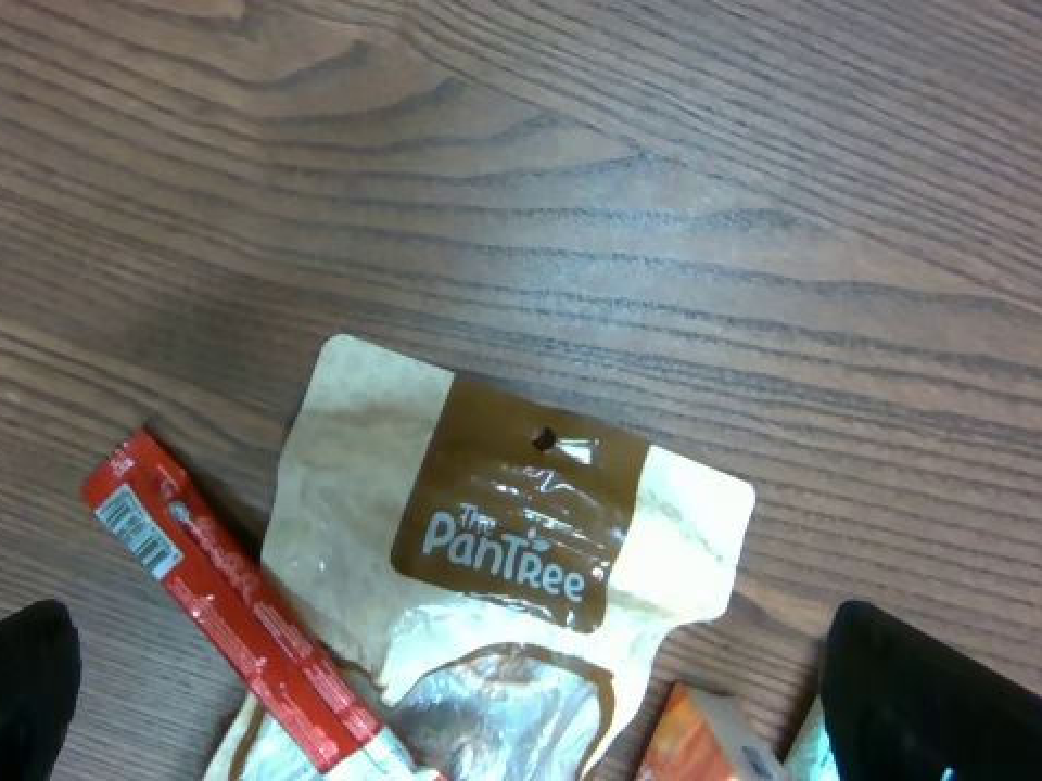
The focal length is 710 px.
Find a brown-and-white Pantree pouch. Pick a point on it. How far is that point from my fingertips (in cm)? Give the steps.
Where the fingertips would meet: pixel (431, 642), depth: about 9.5 cm
Brown-and-white Pantree pouch: pixel (496, 545), depth: about 22.0 cm
Forward = object depth - fingertip depth = 22.0 - 9.5 = 12.5 cm
Right of the fingertips: about 1.9 cm
Down from the fingertips: about 1.4 cm
Total distance = sqrt(forward^2 + right^2 + down^2) = sqrt(12.5^2 + 1.9^2 + 1.4^2) = 12.7 cm
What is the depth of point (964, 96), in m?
0.222
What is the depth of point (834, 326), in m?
0.234
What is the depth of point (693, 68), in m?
0.220
